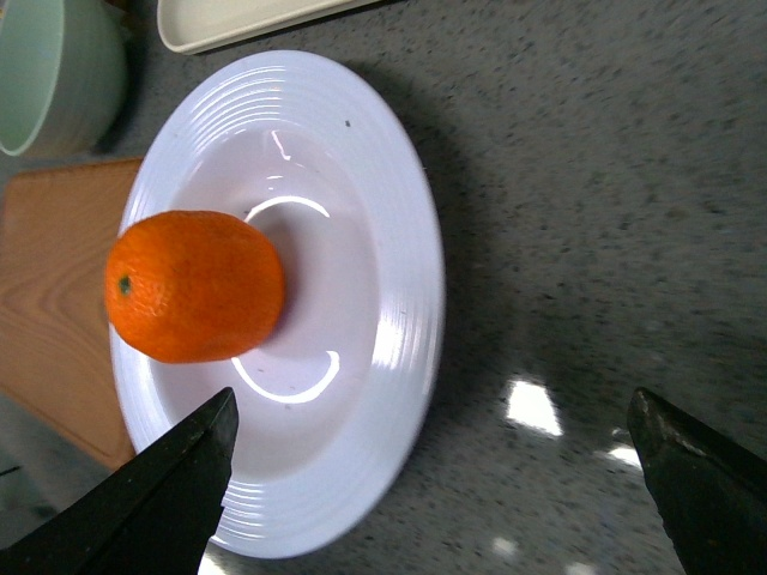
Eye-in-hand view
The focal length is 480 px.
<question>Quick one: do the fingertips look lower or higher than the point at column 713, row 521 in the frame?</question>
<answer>Higher.</answer>
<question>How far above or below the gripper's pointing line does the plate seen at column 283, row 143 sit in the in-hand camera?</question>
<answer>Up 0.7 inches.</answer>
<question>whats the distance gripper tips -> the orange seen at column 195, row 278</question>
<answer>5.0 inches.</answer>
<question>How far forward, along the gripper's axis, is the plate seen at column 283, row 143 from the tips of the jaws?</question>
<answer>6.0 inches.</answer>
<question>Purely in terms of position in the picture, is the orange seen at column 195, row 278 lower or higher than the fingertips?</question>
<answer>Higher.</answer>
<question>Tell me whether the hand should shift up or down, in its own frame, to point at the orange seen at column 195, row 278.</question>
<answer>Down.</answer>
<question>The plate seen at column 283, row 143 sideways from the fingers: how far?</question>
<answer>Left 2.2 inches.</answer>
